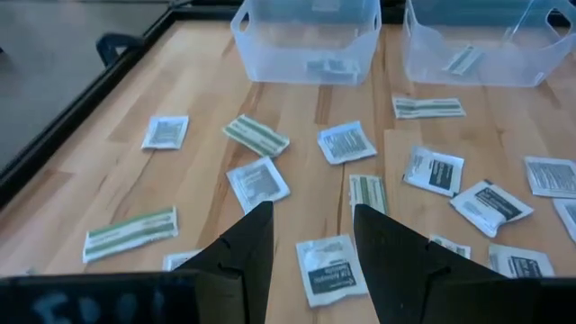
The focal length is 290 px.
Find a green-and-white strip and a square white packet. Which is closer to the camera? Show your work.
Green-and-white strip: at (129, 234), depth ~ 28.4 cm
Square white packet: at (333, 277), depth ~ 24.6 cm
Comparison: 24.6 < 28.4
Answer: square white packet
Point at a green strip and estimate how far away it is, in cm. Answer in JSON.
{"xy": [166, 228], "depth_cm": 28.6}
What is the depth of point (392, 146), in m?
0.34
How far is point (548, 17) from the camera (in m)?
0.41
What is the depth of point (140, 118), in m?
0.40
